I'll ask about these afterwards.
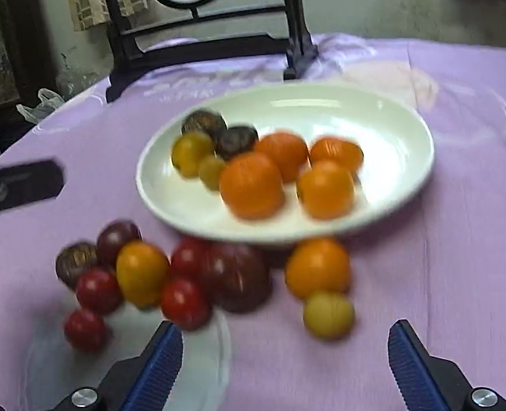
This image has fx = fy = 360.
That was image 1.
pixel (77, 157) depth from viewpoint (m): 0.438
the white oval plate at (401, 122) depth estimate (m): 0.313
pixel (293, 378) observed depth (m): 0.172
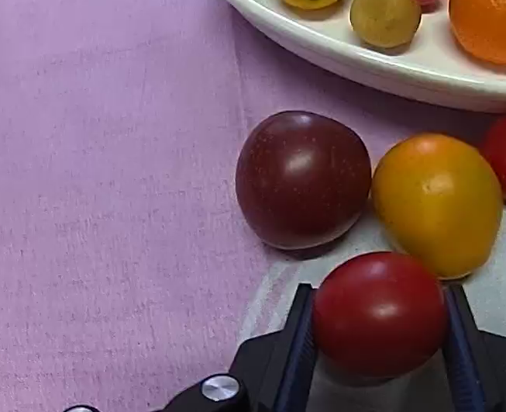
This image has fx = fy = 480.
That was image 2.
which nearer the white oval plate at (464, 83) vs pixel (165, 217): white oval plate at (464, 83)
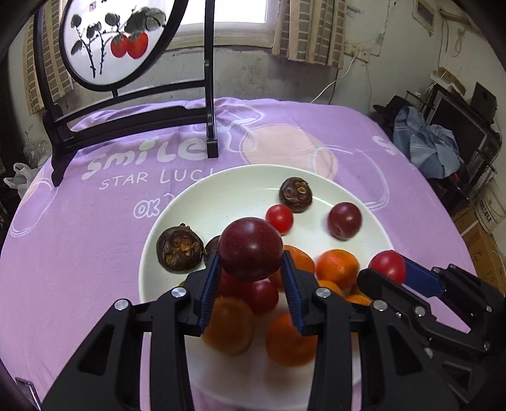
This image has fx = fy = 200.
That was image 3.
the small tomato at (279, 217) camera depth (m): 0.195
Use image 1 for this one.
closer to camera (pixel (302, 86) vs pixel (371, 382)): pixel (371, 382)
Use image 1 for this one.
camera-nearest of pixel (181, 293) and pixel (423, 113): pixel (181, 293)
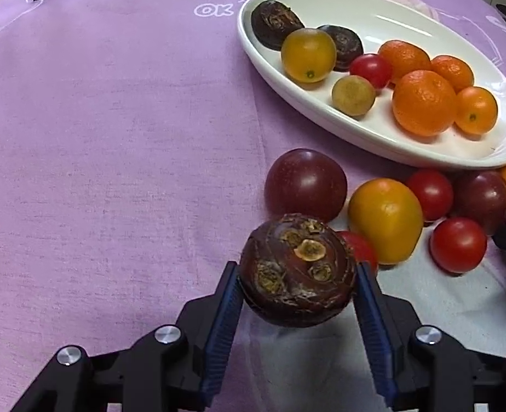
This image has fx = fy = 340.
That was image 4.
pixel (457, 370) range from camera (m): 0.059
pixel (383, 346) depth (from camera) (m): 0.075
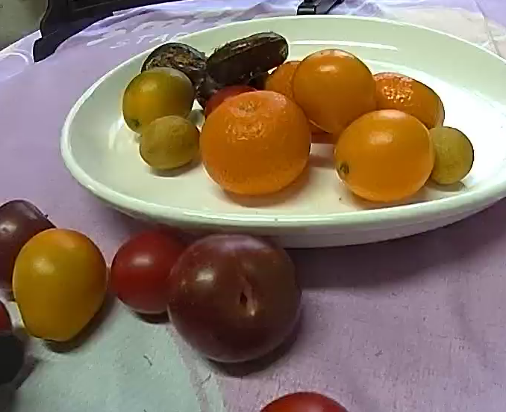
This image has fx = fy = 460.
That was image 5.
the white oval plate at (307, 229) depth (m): 0.138
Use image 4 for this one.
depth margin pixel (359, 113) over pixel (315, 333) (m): 0.061
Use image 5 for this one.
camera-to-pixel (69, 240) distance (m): 0.159
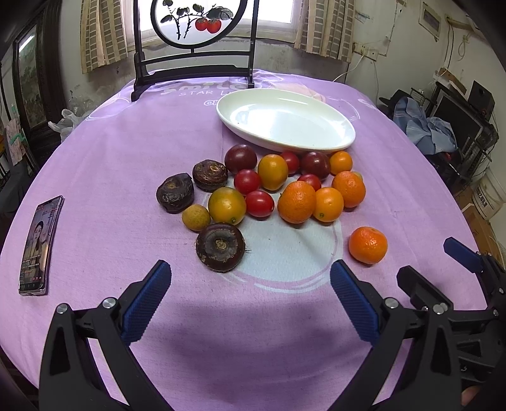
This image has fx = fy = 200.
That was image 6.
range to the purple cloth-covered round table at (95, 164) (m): 0.244
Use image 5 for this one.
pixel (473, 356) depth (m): 0.129
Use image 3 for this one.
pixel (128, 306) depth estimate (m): 0.062
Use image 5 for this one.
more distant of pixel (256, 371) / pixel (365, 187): pixel (365, 187)
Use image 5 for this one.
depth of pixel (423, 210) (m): 0.136
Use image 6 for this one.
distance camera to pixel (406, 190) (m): 0.255
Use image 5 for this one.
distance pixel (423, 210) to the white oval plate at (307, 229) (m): 0.037
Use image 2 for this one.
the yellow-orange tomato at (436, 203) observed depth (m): 0.114
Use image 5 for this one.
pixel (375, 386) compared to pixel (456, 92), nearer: pixel (375, 386)
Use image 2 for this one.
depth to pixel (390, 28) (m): 0.167
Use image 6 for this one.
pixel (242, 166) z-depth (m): 0.226
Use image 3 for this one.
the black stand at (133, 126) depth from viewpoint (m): 0.290
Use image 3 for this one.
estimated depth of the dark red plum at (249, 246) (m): 0.098
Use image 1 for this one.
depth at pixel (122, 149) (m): 0.424
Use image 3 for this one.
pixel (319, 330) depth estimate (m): 0.063
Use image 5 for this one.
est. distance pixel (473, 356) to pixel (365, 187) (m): 0.075
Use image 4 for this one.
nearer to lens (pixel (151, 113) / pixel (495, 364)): pixel (495, 364)
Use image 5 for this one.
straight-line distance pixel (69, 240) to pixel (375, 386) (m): 0.118
